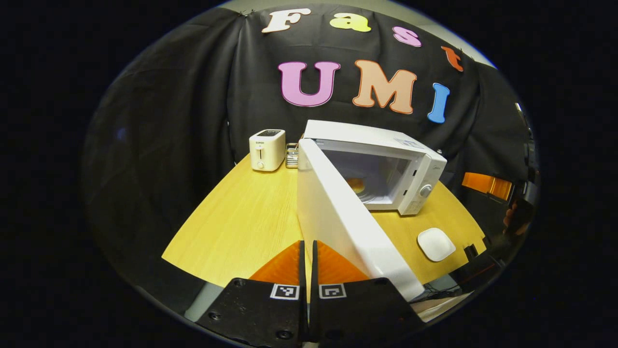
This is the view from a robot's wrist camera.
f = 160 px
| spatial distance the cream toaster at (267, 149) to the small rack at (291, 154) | 15.4 centimeters |
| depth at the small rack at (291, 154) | 73.2 centimeters |
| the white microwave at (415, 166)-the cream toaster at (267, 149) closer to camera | The white microwave |
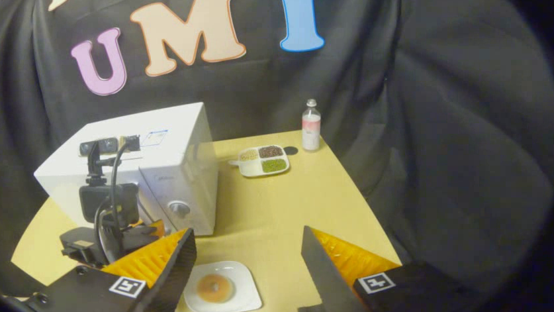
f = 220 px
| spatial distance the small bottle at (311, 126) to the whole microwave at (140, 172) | 50.9 centimeters |
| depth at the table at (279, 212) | 51.1 centimeters |
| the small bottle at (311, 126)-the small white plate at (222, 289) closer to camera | The small white plate |
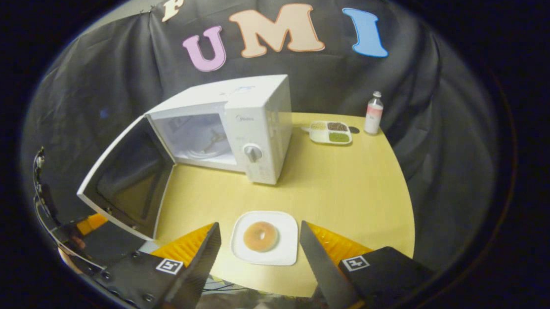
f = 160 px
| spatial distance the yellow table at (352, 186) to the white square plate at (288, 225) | 20.6 centimeters |
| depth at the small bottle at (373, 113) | 47.9 centimeters |
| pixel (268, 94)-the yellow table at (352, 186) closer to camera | Pixel (268, 94) |
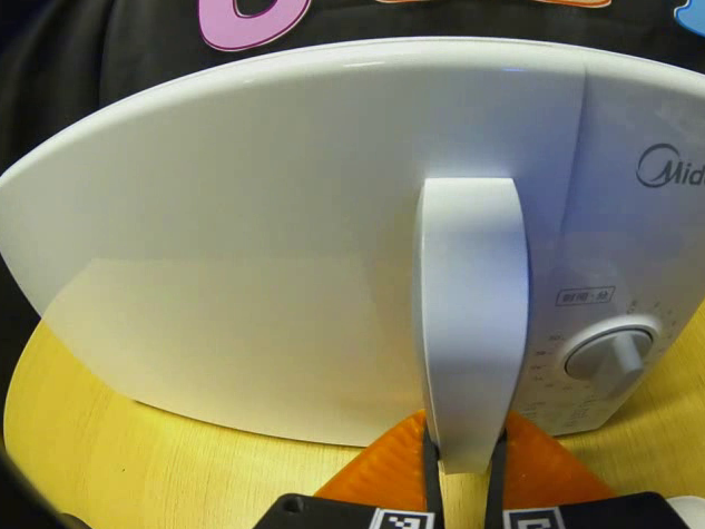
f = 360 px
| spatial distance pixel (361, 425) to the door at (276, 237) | 12.8 centimeters |
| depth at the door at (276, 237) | 9.2 centimeters |
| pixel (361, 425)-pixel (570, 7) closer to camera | Pixel (361, 425) |
